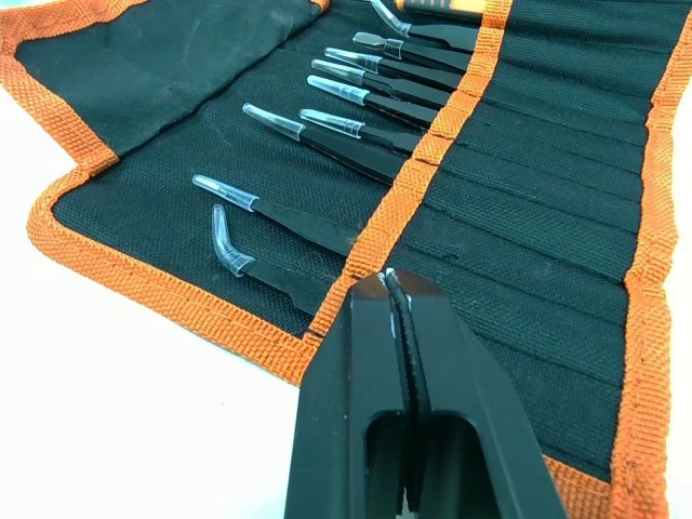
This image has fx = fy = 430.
distance camera pixel x=267, y=426
Give it in millimeters. Tell me briefly. Answer: Its depth is about 90 mm.
what is distance of pixel x=108, y=268 to the camera
Give it in millimeters. Tell me briefly. Answer: 112 mm from the camera.
What's the depth of pixel x=202, y=283 in this frame, in millimeters? Tell me briefly. Answer: The camera is 109 mm from pixel x=202, y=283.
Need depth of pixel x=276, y=185 from the camera. Give it in millimeters. Tell me briefly. Answer: Somewhere near 132 mm.
Identify whichever of pixel x=553, y=151 and pixel x=608, y=492 lies farther from the camera. Tell me briefly. Answer: Pixel x=553, y=151 is further.
In three-dimensional space, how far apart are pixel x=608, y=492 and pixel x=202, y=283, in millimeters? Tell me briefly. Answer: approx 99 mm
